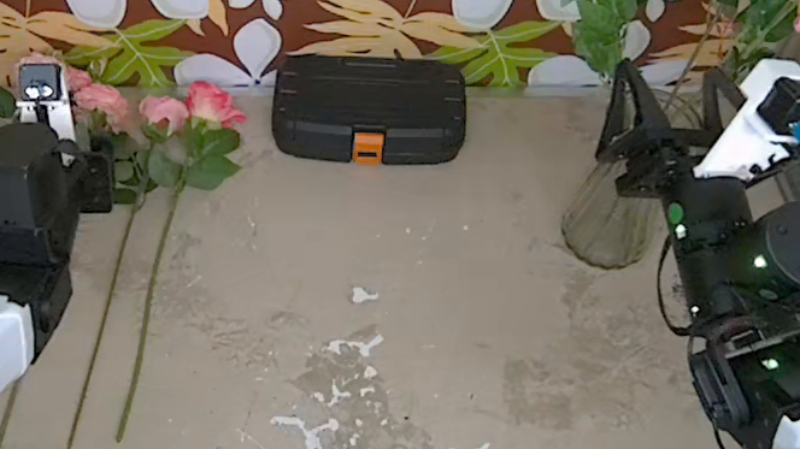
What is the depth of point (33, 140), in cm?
66.9
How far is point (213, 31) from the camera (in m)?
1.191
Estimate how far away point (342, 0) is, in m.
1.155
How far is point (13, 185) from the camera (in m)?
0.641
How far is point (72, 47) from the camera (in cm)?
121.4
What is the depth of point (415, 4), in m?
1.164
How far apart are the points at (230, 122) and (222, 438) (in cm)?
42.9
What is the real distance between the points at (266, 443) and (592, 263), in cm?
43.8
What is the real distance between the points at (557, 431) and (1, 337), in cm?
59.9
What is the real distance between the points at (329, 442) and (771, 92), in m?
0.549
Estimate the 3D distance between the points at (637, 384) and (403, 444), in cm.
27.0
